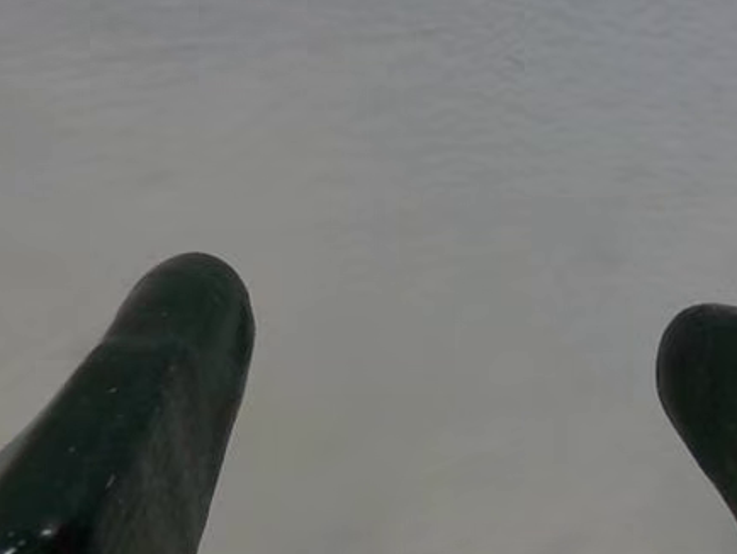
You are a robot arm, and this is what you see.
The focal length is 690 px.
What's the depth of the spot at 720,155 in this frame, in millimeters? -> 216 mm
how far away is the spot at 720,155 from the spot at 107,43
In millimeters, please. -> 184 mm
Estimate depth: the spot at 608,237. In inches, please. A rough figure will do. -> 9 in
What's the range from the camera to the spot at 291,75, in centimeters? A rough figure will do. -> 18 cm
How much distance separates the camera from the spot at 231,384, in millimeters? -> 96 mm
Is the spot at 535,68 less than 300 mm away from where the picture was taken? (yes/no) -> yes
